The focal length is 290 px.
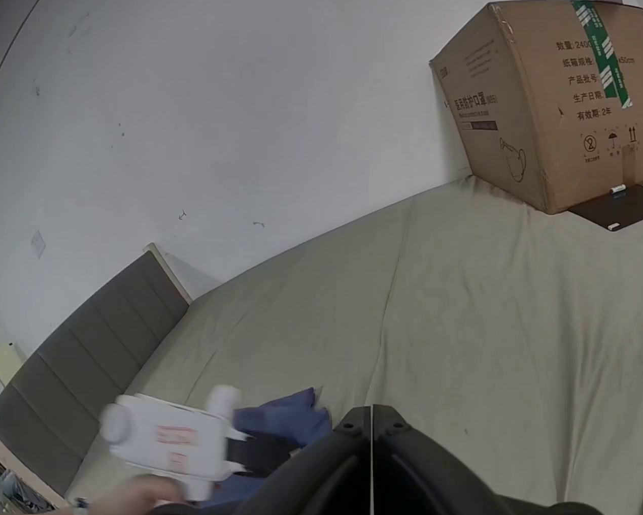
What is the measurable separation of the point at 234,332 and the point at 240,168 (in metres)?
0.732

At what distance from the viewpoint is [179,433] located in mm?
233

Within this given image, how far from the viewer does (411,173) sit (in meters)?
1.115

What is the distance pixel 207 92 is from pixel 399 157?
0.868 m

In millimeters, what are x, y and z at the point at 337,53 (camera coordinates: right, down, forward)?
(30, -803, 964)

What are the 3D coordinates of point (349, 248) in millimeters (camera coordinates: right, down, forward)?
(88, -29, 912)

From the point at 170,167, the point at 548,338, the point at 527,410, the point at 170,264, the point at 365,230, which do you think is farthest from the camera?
the point at 170,264

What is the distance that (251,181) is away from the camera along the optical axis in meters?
1.214

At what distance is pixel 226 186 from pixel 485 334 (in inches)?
46.68

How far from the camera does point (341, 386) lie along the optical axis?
40.0 cm

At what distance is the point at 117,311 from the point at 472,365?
1.285 metres

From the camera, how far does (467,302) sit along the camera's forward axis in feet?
1.375

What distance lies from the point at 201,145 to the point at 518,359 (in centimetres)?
133.9

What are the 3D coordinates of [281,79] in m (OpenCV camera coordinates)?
(-0.182, -0.714, 1.031)

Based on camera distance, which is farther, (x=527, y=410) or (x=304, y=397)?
(x=304, y=397)

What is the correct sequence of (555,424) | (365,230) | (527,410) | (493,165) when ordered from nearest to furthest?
(555,424) → (527,410) → (493,165) → (365,230)

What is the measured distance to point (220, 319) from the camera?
0.956 meters

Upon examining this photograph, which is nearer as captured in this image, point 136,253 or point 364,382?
point 364,382

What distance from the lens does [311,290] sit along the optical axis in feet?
2.524

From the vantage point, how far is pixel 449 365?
1.091 feet

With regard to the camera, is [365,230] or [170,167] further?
[170,167]

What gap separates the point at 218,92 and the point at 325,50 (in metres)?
0.466

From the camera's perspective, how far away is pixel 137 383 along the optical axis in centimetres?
87.4
